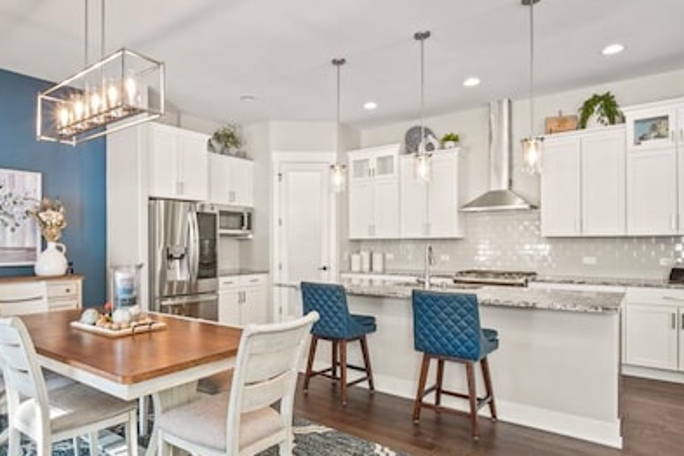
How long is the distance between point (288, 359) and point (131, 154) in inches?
137

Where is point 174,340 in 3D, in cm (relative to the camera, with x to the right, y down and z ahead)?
(-86, 58, 231)

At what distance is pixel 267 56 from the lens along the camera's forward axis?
4178 mm

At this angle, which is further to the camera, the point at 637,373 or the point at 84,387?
the point at 637,373

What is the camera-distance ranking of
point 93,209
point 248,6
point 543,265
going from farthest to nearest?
point 543,265 > point 93,209 > point 248,6

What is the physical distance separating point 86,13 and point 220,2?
0.95 m

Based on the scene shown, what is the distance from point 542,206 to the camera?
5.46m

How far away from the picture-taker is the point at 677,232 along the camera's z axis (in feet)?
16.0

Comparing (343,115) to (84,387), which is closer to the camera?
(84,387)

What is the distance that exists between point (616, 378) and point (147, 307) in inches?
153

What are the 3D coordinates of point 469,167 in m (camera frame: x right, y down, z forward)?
(1.47, -0.71, 6.11)

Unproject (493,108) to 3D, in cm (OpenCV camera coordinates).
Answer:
(167, -135, 590)

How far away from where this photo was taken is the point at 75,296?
4077 millimetres

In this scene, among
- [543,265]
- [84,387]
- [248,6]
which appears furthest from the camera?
[543,265]

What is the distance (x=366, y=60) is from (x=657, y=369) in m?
3.87

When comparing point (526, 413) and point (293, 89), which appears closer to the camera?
point (526, 413)

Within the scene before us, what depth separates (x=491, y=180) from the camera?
5902mm

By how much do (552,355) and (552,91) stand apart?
3314 millimetres

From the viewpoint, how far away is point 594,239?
18.0 ft

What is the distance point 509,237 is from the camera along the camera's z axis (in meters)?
5.86

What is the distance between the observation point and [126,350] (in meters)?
2.07

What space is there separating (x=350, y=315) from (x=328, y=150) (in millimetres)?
3135

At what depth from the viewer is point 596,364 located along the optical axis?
3208 millimetres
